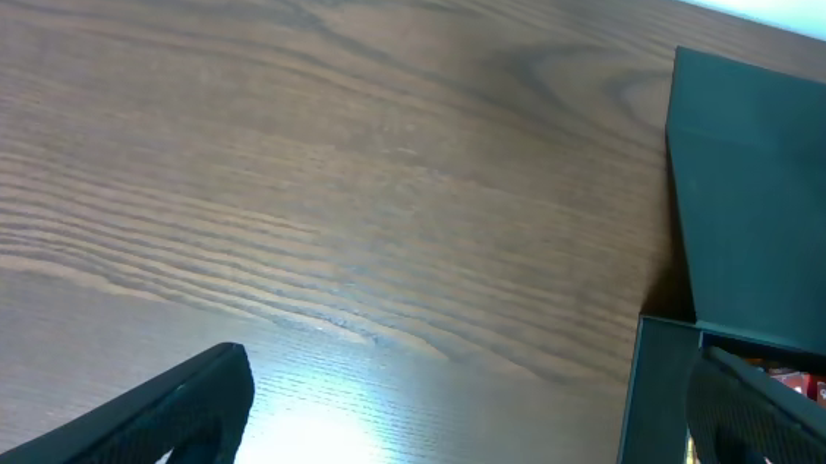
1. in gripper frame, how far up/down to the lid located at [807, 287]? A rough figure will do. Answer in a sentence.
It's 14 cm down.
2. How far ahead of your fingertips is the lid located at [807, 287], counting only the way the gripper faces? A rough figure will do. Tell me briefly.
21 cm ahead.
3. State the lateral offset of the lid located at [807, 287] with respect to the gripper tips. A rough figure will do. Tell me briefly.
Approximately 25 cm to the right.
